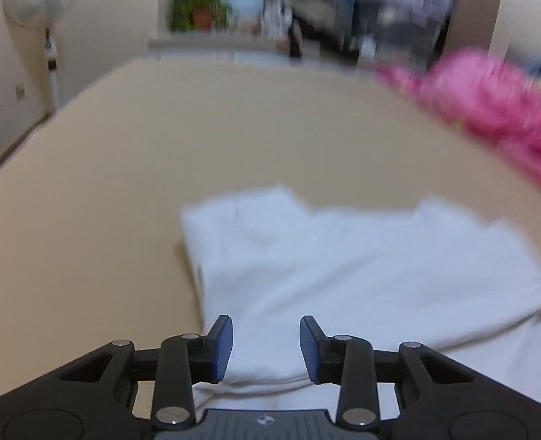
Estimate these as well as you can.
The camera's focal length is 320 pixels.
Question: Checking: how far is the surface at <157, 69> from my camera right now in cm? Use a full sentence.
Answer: From the lens, the surface at <157, 69> is about 106.5 centimetres away.

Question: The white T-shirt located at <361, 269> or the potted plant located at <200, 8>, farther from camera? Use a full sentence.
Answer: Of the white T-shirt located at <361, 269> and the potted plant located at <200, 8>, the one sitting further away is the potted plant.

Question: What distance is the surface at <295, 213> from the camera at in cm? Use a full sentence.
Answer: Looking through the camera, the surface at <295, 213> is about 38.0 centimetres away.

